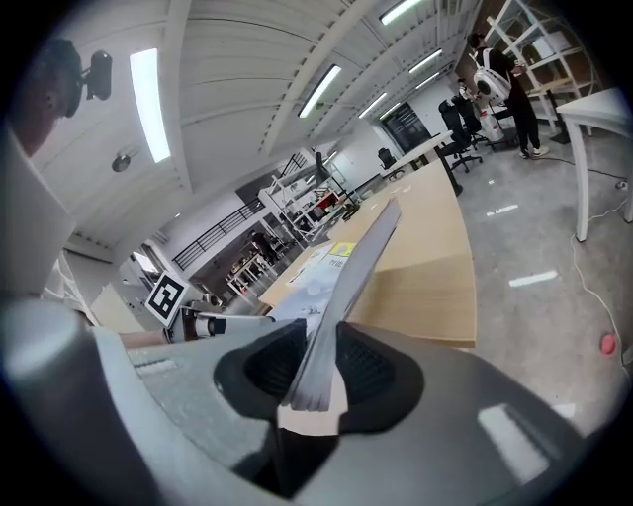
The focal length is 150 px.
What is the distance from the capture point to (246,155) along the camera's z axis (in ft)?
9.252

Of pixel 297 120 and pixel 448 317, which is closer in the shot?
pixel 448 317

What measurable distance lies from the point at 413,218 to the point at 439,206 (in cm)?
8.0

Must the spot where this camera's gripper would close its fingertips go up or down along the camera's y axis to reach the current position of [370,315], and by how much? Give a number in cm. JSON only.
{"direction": "down", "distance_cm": 6.1}

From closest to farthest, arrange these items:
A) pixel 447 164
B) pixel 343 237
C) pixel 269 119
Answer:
pixel 343 237 → pixel 447 164 → pixel 269 119

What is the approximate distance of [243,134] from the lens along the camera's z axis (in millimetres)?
2161

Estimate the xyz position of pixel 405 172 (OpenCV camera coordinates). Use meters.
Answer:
(3.053, -2.836, 4.653)

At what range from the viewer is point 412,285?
0.228 meters

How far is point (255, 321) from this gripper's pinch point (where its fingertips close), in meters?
0.111

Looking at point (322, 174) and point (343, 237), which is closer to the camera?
point (343, 237)

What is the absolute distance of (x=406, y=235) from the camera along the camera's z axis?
34.9 centimetres

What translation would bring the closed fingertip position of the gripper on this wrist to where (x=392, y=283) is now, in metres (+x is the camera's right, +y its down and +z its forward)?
(0.144, 0.009, 0.161)

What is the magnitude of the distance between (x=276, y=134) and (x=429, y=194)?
3.328 m

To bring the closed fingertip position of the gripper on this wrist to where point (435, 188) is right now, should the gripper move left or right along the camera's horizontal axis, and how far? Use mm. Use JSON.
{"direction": "right", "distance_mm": 407}

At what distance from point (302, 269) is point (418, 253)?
0.537m

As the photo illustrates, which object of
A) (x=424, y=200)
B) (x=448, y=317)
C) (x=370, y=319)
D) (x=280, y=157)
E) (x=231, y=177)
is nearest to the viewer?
(x=448, y=317)

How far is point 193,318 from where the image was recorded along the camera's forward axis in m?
0.158

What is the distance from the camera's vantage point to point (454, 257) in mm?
198

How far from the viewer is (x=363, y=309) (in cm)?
26.9

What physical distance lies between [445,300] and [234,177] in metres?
3.656

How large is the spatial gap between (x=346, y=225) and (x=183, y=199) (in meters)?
3.036

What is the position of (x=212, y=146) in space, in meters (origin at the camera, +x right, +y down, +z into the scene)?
(-1.773, -1.706, 1.848)

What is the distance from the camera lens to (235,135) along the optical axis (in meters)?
2.040

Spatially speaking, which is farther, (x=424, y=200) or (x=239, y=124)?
(x=239, y=124)

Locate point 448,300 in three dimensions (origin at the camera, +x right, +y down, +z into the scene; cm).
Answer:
(17.3, 6.8, 16.1)

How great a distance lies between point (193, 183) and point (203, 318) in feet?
10.964

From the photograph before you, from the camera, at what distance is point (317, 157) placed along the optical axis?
3.299 feet
